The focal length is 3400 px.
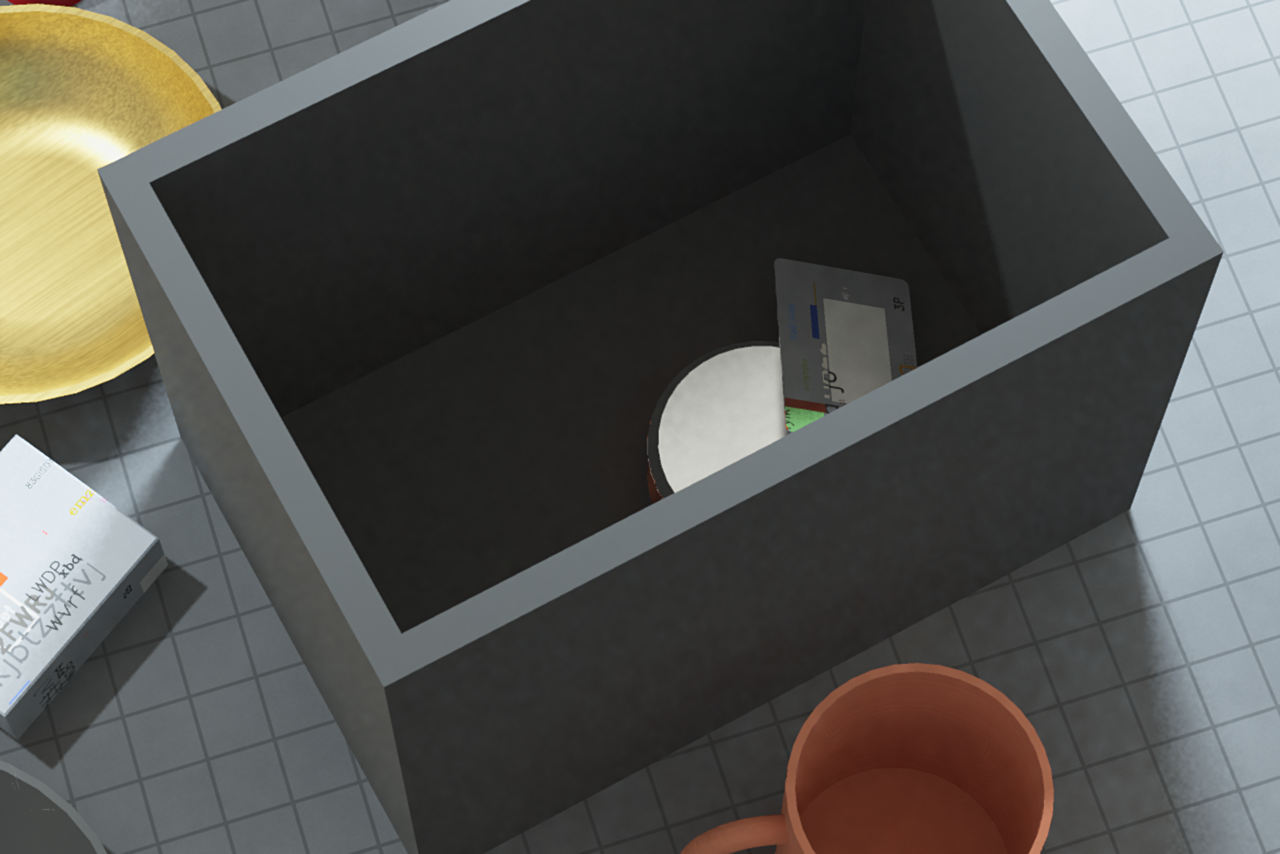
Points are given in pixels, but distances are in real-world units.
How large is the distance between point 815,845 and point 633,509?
146mm

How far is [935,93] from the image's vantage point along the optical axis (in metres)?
1.222

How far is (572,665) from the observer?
109.5cm

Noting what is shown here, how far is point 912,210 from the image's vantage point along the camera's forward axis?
1.311m

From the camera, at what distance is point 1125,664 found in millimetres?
1256

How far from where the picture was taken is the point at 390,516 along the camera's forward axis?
1275mm

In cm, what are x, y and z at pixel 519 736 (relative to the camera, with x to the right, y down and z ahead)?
(-4.0, 10.3, 113.0)

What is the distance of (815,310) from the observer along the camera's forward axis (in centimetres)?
127.7

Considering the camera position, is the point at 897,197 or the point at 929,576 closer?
the point at 929,576

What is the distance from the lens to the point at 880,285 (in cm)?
129.5

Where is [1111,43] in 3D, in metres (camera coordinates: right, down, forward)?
(0.189, -0.153, 1.359)

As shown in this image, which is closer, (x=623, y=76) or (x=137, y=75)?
(x=623, y=76)

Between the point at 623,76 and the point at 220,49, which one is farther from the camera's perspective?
the point at 220,49

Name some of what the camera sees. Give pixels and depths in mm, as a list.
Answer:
- card (838, 336): 1272 mm

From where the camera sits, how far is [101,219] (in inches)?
52.08

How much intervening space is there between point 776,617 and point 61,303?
32.6cm

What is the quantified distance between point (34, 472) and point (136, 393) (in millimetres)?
61

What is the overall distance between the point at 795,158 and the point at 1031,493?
0.664ft
